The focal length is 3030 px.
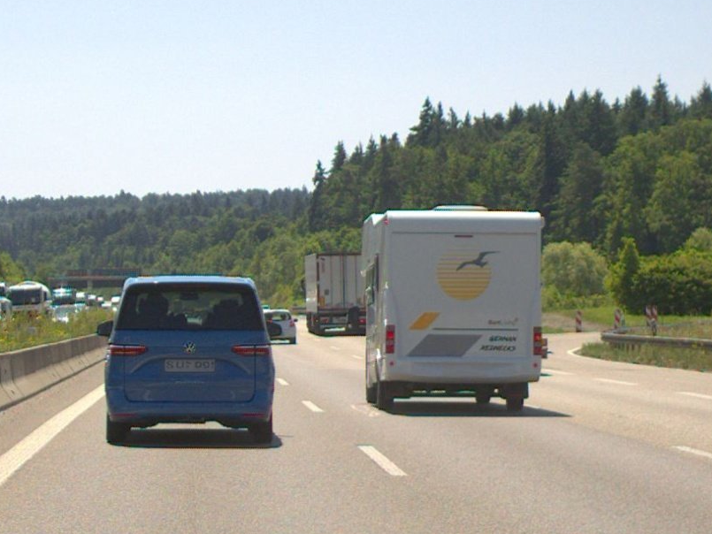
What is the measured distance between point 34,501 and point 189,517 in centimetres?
201

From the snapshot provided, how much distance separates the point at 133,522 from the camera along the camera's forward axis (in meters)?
20.1

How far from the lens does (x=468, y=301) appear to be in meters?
43.1

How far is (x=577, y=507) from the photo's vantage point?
22.3 metres

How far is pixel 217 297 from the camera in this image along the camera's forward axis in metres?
31.9

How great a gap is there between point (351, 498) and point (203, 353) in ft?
29.6

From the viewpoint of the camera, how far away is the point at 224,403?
1251 inches

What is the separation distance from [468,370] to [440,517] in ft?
73.2

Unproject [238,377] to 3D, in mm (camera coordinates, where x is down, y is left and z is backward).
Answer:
(1152, 1238, -31834)

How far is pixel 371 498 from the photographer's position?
22.9m

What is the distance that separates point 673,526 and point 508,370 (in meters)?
23.1

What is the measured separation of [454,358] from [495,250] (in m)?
1.64

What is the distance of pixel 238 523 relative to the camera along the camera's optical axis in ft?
66.2

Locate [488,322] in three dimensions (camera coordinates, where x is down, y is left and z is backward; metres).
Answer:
(0.78, -1.89, -43.13)

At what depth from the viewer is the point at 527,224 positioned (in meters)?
43.2

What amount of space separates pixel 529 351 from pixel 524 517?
73.1 feet

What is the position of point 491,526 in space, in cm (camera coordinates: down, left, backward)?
(172, -90, -2026)

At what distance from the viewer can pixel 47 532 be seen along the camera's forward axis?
1927 centimetres
